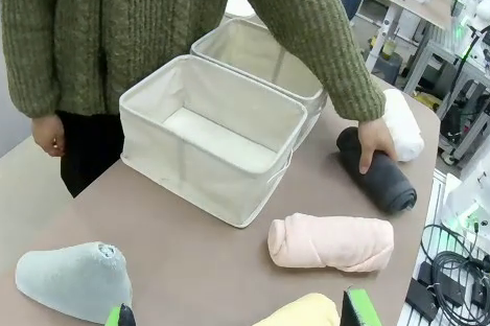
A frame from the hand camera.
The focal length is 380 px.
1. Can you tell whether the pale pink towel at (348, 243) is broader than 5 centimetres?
yes
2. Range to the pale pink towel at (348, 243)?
22.7 inches
